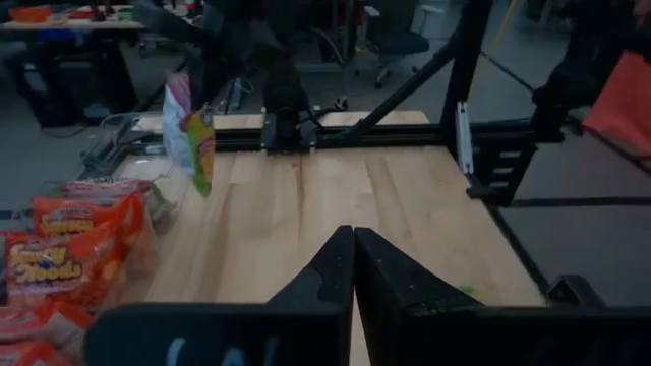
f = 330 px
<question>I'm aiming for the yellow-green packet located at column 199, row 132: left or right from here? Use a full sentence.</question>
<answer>To bring the tool in line with the yellow-green packet located at column 199, row 132, nudge it left.</answer>
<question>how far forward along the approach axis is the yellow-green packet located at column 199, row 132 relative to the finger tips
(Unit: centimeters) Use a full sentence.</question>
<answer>In the pointing direction, the distance still to close between the jaws and the yellow-green packet located at column 199, row 132 is 30.5 cm.</answer>
